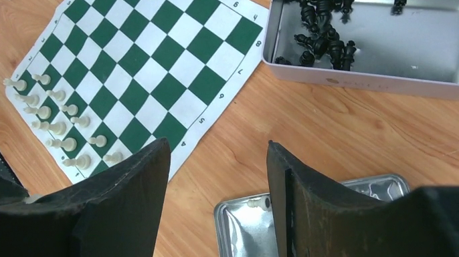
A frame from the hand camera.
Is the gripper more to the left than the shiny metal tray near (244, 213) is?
Yes.

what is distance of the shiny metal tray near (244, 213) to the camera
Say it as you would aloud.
Thirty-one centimetres.

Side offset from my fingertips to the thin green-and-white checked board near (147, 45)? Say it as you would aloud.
Ten centimetres left.

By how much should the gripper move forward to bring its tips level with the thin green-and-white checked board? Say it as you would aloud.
Twenty-four centimetres.

